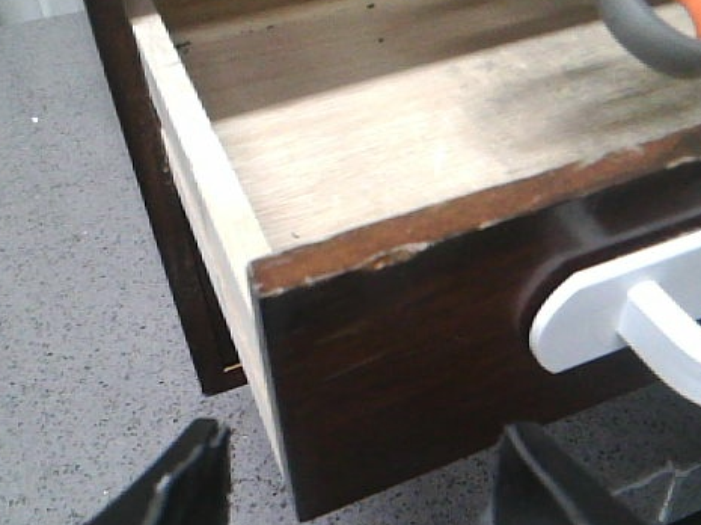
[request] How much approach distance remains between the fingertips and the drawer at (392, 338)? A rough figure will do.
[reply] About 3 centimetres along the axis.
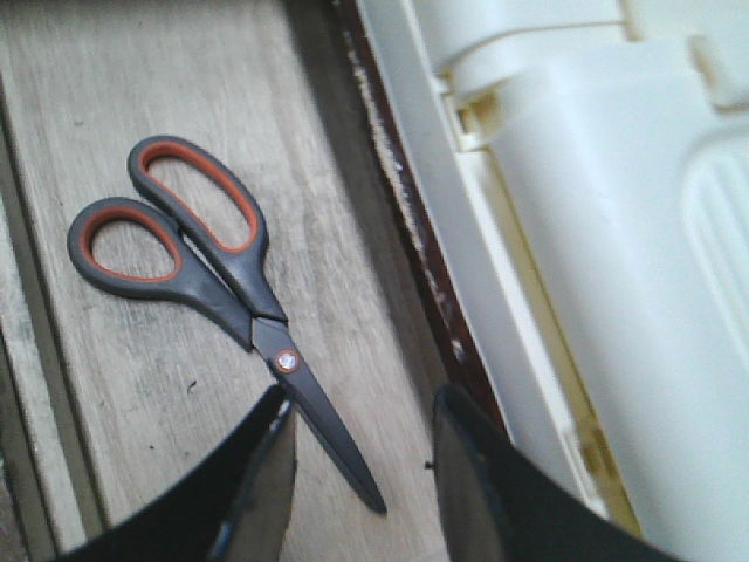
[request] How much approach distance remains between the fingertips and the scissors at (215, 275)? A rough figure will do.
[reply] About 14 centimetres along the axis.
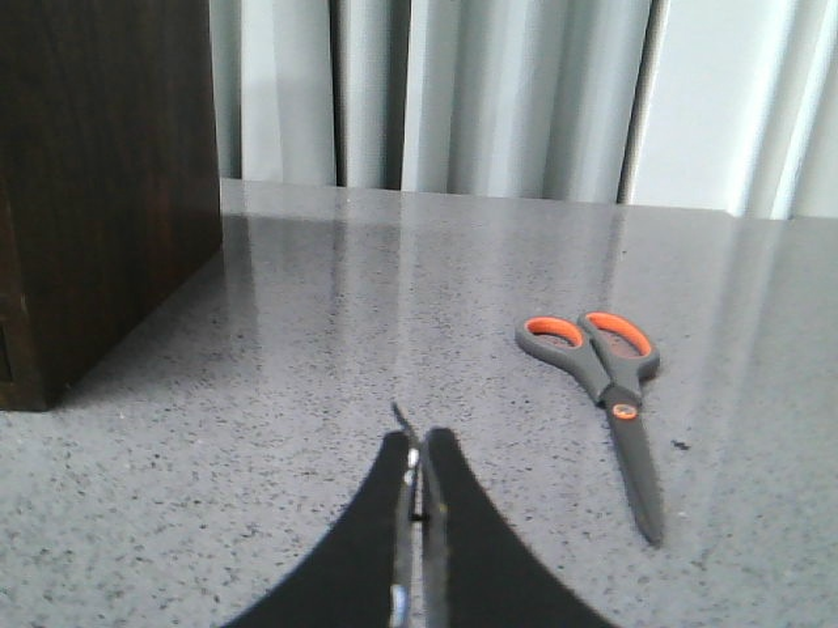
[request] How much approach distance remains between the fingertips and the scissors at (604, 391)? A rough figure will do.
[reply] About 19 centimetres along the axis.
